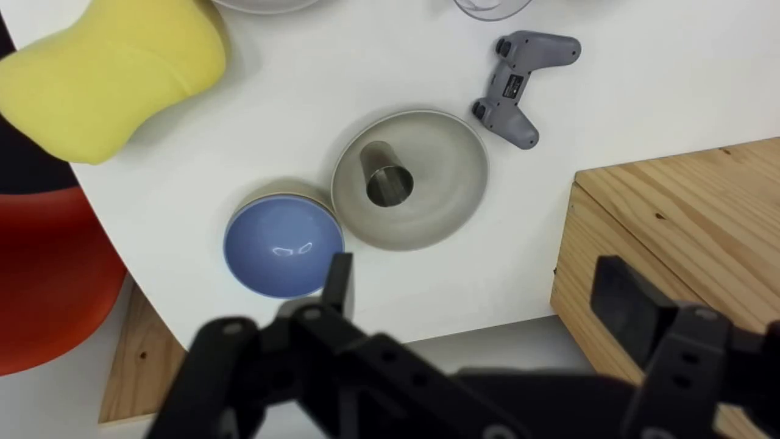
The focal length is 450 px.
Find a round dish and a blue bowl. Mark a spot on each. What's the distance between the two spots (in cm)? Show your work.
Round dish: at (447, 183), depth ≈ 66.0 cm
Blue bowl: at (283, 244), depth ≈ 62.5 cm
Gap across the image ≈ 25.0 cm
Depth gap = 66.0 − 62.5 = 3.5 cm
Distance = √(gap across the image² + depth gap²) = √(25.0² + 3.5²) = 25.2 cm
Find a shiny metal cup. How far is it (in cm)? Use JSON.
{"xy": [383, 167], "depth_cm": 52.9}
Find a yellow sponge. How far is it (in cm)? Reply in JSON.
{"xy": [115, 78], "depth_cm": 43.6}
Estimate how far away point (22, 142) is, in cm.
82.5
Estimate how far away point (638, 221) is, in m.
0.589
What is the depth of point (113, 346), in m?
0.941
